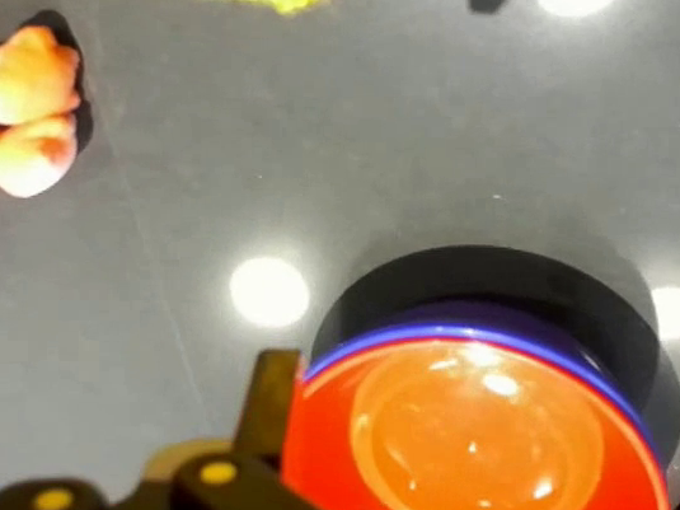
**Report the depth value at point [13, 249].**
About 38.1 centimetres.

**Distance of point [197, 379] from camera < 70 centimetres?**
Yes

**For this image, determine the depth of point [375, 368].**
I'd estimate 34.7 centimetres.

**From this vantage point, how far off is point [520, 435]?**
Somewhere near 34.4 centimetres.

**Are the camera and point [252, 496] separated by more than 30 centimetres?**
No

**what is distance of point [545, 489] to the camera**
It's about 34.8 centimetres away.

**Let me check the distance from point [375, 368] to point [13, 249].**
approx 15.5 centimetres

